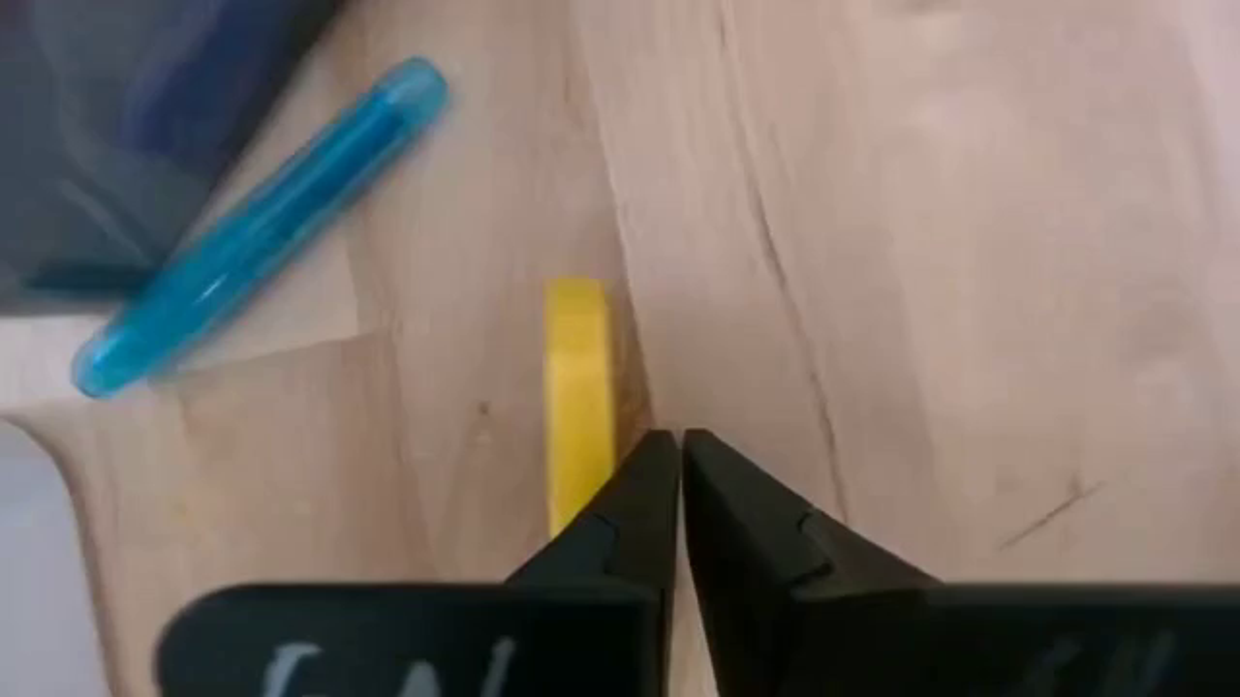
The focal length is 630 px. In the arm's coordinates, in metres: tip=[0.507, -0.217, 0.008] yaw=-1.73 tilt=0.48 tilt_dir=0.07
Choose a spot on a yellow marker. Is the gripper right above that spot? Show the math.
Yellow marker: pixel (578, 378)
Going straight down, the gripper lands at: (684, 461)
Offset right in the picture ≈ -0.015 m
Offset up in the picture ≈ 0.014 m
Picture right, in the arm's axes = (cos(yaw), sin(yaw)) = (cos(-1.73), sin(-1.73)) = (-0.159, -0.987)
Picture up, in the arm's axes = (-sin(yaw), cos(yaw)) = (0.987, -0.159)
Move = offset right × picture right + offset up × picture up = -0.015 × (-0.159, -0.987) + 0.014 × (0.987, -0.159) = (0.016, 0.013) m
New position = tip + move = (0.507, -0.217) + (0.016, 0.013) = (0.523, -0.204) m
Length of the move = √(0.016² + 0.013²) = 0.021 m
Lined up (within 0.02 m)? 0.021 ≥ 0.02, so no
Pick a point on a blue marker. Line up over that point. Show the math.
Blue marker: pixel (262, 221)
Going straight down, the gripper lands at: (684, 461)
Offset right in the picture ≈ -0.077 m
Offset up in the picture ≈ 0.044 m
Picture right, in the arm's axes = (cos(yaw), sin(yaw)) = (cos(-1.73), sin(-1.73)) = (-0.159, -0.987)
Picture up, in the arm's axes = (-sin(yaw), cos(yaw)) = (0.987, -0.159)
Move = offset right × picture right + offset up × picture up = -0.077 × (-0.159, -0.987) + 0.044 × (0.987, -0.159) = (0.056, 0.069) m
New position = tip + move = (0.507, -0.217) + (0.056, 0.069) = (0.563, -0.148) m
Length of the move = √(0.056² + 0.069²) = 0.089 m
Lined up already (within 0.02 m)? 0.089 ≥ 0.02, so no
